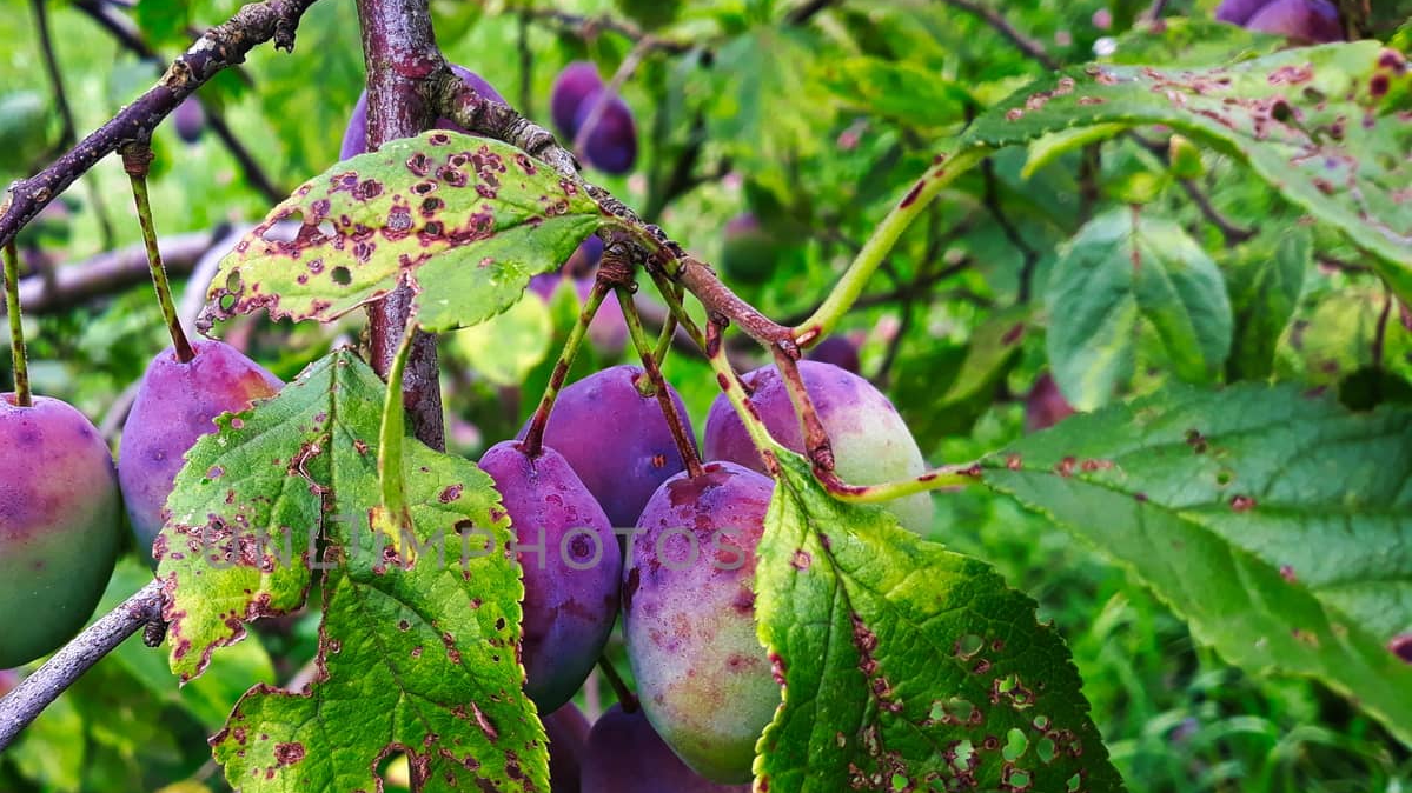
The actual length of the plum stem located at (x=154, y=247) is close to 3.0 centimetres.
